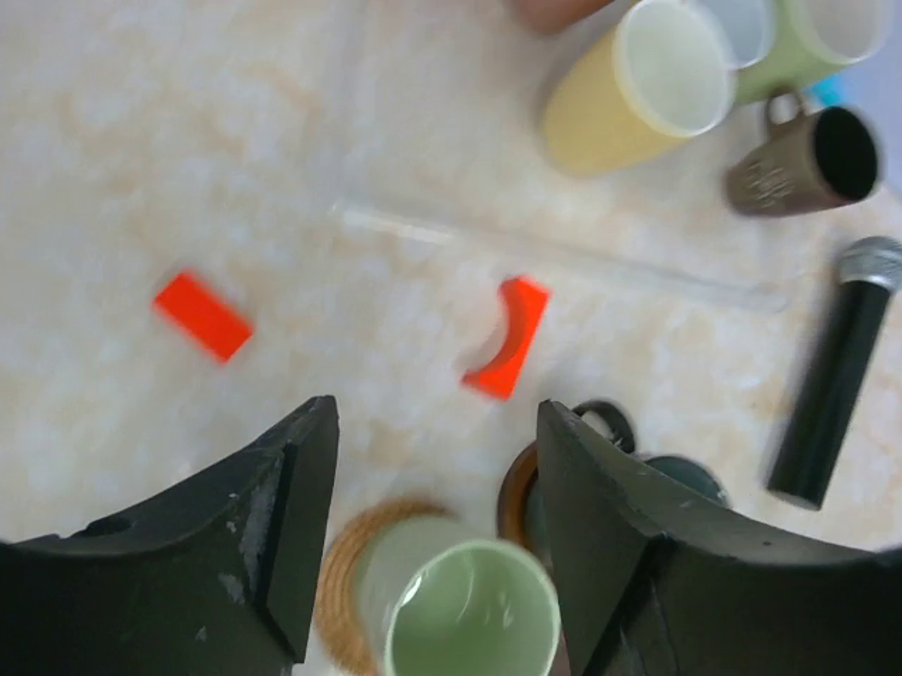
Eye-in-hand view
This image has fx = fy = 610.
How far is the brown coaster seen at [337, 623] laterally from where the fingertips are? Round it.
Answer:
Left by 5 cm
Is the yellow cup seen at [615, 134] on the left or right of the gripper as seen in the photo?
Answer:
Right
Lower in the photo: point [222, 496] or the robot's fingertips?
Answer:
Point [222, 496]
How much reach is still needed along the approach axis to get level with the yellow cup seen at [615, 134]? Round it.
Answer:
Approx. 24 cm
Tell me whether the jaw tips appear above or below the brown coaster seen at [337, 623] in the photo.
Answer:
Above
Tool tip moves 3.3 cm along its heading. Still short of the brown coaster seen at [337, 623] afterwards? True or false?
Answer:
False
